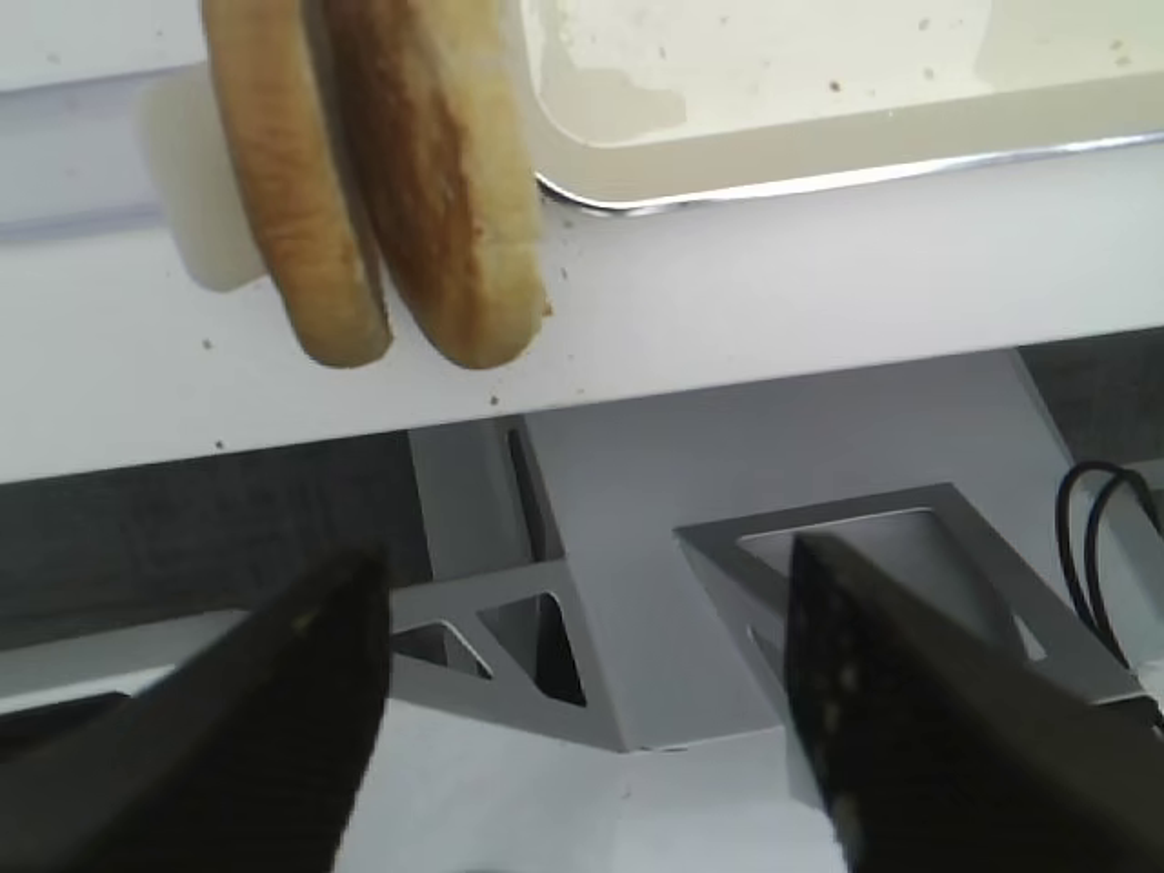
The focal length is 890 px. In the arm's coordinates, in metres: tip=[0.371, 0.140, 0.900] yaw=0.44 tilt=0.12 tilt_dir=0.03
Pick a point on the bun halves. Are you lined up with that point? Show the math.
Bun halves: at (373, 173)
Going straight down, the gripper lands at: (528, 302)
Offset right in the picture ≈ -0.032 m
Offset up in the picture ≈ 0.042 m
Picture right, in the arm's axes = (cos(yaw), sin(yaw)) = (cos(0.44), sin(0.44)) = (0.905, 0.426)
Picture up, in the arm's axes = (-sin(yaw), cos(yaw)) = (-0.426, 0.905)
Move = offset right · picture right + offset up · picture up = -0.032 · (0.905, 0.426) + 0.042 · (-0.426, 0.905) = (-0.047, 0.024) m
New position = tip + move = (0.371, 0.140) + (-0.047, 0.024) = (0.324, 0.164) m
Length of the move = √((-0.047)² + 0.024²) = 0.053 m
Lined up (within 0.02 m)? 0.053 ≥ 0.02, so no
